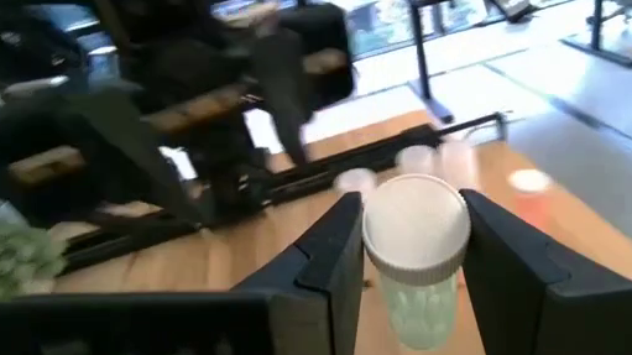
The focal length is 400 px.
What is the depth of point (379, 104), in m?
2.949
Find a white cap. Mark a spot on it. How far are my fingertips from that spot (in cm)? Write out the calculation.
Where the fingertips would meet: at (414, 207), depth ≈ 10.9 cm
White cap: at (414, 220), depth ≈ 9.4 cm
Ahead = object depth - fingertip depth = 9.4 - 10.9 = -1.5 cm
Right of the fingertips ≈ -0.1 cm
Down from the fingertips ≈ 0.1 cm
Straight-line distance = √(ahead² + right² + down²) = √((-1.5)² + (-0.1)² + 0.1²) = 1.5 cm
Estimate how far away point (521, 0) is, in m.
3.698
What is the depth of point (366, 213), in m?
0.096
